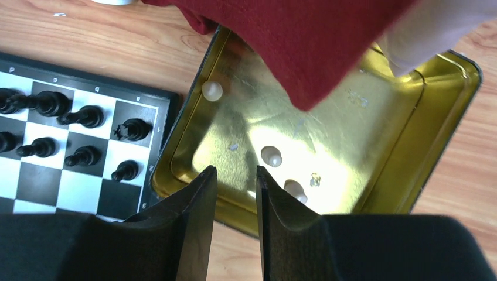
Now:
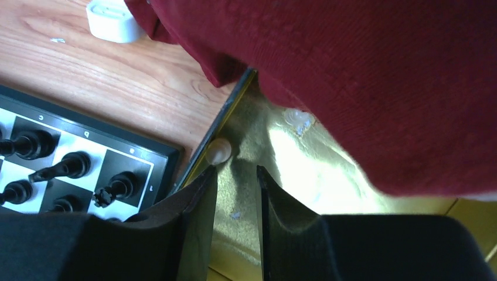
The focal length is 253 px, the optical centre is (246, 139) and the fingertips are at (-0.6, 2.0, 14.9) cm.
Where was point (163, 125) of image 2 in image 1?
[161, 77]
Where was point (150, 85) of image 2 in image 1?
[145, 44]
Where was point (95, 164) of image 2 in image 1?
[107, 114]
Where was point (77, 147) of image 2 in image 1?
[90, 102]
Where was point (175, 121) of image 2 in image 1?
[171, 72]
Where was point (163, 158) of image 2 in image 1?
[166, 102]
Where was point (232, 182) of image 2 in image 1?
[227, 118]
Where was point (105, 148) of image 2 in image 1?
[115, 100]
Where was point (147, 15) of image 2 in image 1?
out of view
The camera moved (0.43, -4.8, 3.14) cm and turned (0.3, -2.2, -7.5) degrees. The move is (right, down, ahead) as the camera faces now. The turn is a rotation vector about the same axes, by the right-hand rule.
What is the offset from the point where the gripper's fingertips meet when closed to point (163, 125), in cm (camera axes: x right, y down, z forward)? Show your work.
Match in image 1: (161, 77)
Lens distortion: small
Without the rotation = (161, 77) rotated by (-0.3, 2.2, 7.5) degrees = (180, 69)
Disparity in y = 69 - 125 = -56 px
Pixels from centre = 69 - 139 = -70 px
Depth = (focal length * move down - pixels from centre * move ahead) / disparity = (253 * (-4.8) - (-70) * 3.14) / (-56) = (-1214.4 - (-219.8)) / (-56) = -994.6 / (-56) = 17.8 cm
Right of the camera = (x - centre x) * depth / focal length = (163 - 246) * 17.8 / 253 = -5.8 cm
Down from the camera = (y - centre y) * depth / focal length = (125 - 139) * 17.8 / 253 = -1.0 cm
Offset = (right, down, depth) - fingertips = (-5.8, -1.0, 17.8) - (-0.6, 2.0, 14.9) = (-5.2, -3.0, 2.9) cm
Would the fingertips close on that exact spot? no
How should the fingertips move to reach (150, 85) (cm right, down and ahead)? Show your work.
Match in image 1: (145, 44)
Lens distortion: small
Without the rotation = (145, 44) rotated by (-0.3, 2.2, 7.5) degrees = (169, 35)
Disparity in y = 35 - 85 = -50 px
Pixels from centre = 35 - 139 = -104 px
Depth = (focal length * move down - pixels from centre * move ahead) / disparity = (253 * (-4.8) - (-104) * 3.14) / (-50) = (-1214.4 - (-326.56)) / (-50) = -887.84 / (-50) = 17.8 cm
Right of the camera = (x - centre x) * depth / focal length = (150 - 246) * 17.8 / 253 = -6.8 cm
Down from the camera = (y - centre y) * depth / focal length = (85 - 139) * 17.8 / 253 = -3.8 cm
Offset = (right, down, depth) - fingertips = (-6.8, -3.8, 17.8) - (-0.6, 2.0, 14.9) = (-6.2, -5.8, 2.9) cm
Would the fingertips close on that exact spot? no
